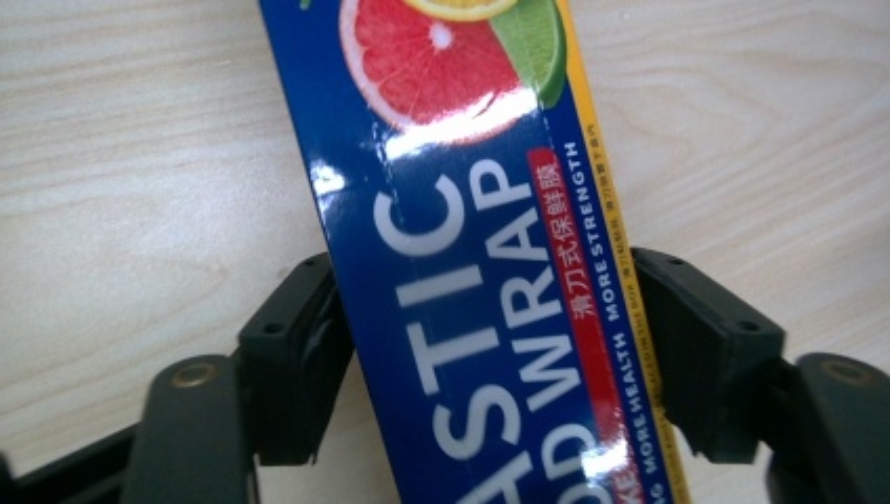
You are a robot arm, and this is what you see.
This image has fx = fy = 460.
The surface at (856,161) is 0.0 centimeters above the table.
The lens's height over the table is 12.2 centimeters.
